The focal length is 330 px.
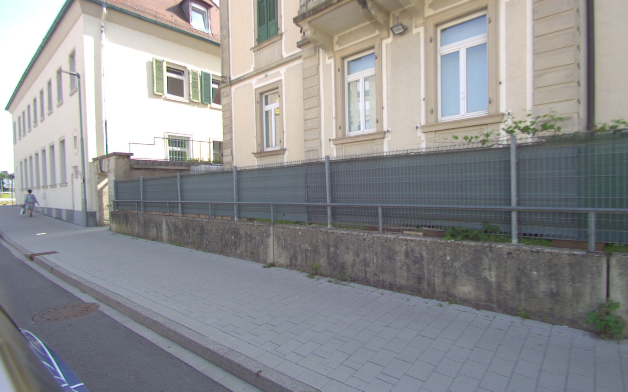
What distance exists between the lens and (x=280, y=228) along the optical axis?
570 centimetres

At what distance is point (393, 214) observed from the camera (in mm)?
4434

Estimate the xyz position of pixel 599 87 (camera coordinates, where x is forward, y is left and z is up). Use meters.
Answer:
(5.36, -4.76, 1.71)

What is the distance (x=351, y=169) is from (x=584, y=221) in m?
2.74

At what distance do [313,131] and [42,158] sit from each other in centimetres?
2040

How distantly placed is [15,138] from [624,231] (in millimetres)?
39142

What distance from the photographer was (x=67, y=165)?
16051 millimetres

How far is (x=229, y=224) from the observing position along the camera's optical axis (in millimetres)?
6700

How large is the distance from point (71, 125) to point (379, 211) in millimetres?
16585

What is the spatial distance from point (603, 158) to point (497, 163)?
2.84 feet

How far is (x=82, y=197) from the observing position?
13.5 m

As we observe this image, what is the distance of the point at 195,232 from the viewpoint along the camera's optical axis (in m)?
7.68

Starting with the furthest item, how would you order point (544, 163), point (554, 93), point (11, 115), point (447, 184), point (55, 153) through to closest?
point (11, 115) > point (55, 153) > point (554, 93) > point (447, 184) > point (544, 163)

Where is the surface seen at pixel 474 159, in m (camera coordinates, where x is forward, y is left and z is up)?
(3.74, -1.89, 0.40)

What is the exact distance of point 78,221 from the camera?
14.9m

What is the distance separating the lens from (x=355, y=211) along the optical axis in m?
4.87

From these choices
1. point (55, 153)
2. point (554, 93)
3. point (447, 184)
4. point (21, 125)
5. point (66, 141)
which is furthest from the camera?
point (21, 125)

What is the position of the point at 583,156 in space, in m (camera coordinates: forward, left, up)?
(3.08, -2.58, 0.35)

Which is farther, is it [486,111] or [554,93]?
[486,111]

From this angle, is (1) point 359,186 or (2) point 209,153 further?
(2) point 209,153

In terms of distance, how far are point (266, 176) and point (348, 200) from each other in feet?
6.45

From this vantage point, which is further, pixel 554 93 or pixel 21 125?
pixel 21 125

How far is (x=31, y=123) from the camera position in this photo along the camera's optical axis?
73.7 ft
